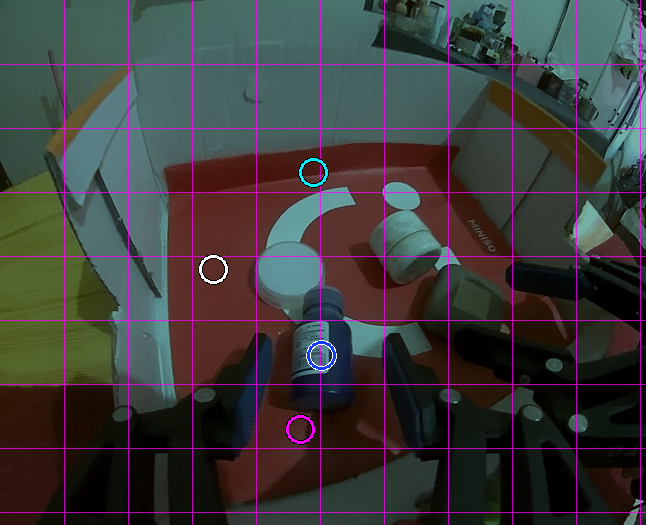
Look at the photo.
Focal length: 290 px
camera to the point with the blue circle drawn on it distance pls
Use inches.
Estimated at 4.4 in.
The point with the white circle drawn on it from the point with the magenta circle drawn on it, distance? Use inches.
4.0 in
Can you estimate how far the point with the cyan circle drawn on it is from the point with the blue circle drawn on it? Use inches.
Straight line: 6.1 in.
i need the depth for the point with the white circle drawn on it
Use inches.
Roughly 6.5 in from the viewpoint.
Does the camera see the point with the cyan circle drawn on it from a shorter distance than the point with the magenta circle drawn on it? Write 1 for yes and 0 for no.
0
